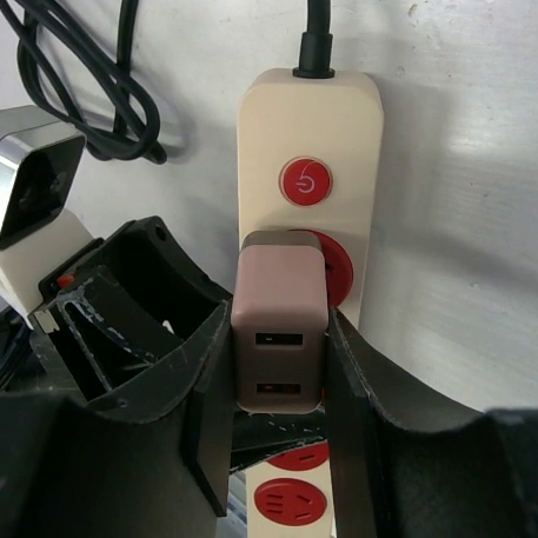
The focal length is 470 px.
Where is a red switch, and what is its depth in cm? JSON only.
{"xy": [306, 183], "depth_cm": 14.7}
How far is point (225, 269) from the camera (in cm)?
27.2
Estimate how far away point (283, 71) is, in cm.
14.9
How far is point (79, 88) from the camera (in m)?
0.310
